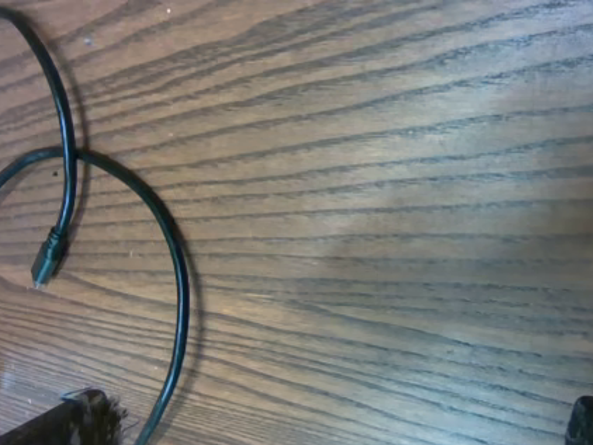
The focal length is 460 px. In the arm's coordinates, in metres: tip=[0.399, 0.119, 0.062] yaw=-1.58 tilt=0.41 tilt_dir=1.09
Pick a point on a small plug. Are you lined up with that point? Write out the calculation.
Small plug: at (48, 260)
Going straight down, the gripper lands at: (421, 307)
Error right in the picture ≈ -0.182 m
Error up in the picture ≈ -0.003 m
Picture right, in the arm's axes = (cos(yaw), sin(yaw)) = (cos(-1.58), sin(-1.58)) = (-0.009, -1.000)
Picture up, in the arm's axes = (-sin(yaw), cos(yaw)) = (1.000, -0.009)
Move = error right * picture right + error up * picture up = -0.182 * (-0.009, -1.000) + (-0.003) * (1.000, -0.009) = (-0.001, 0.182) m
Goal = tip + move = (0.399, 0.119) + (-0.001, 0.182) = (0.398, 0.301) m
Distance to move = sqrt((-0.001)^2 + 0.182^2) = 0.182 m
Lined up (within 0.02 m)? 0.182 >= 0.02, so no
